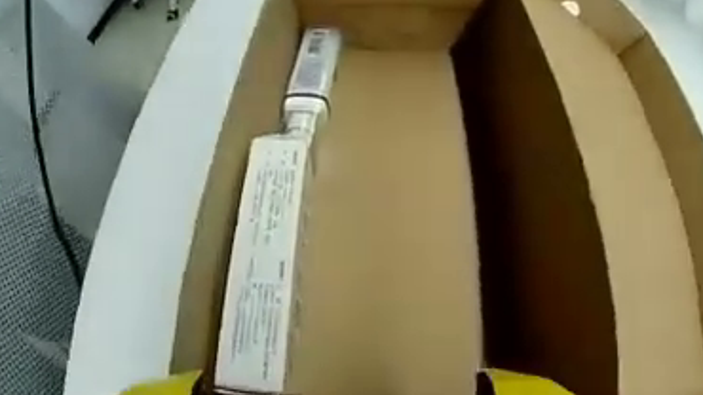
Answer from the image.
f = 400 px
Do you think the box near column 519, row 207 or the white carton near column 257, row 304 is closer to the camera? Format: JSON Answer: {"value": "white carton"}
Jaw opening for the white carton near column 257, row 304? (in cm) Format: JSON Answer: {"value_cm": 2.7}
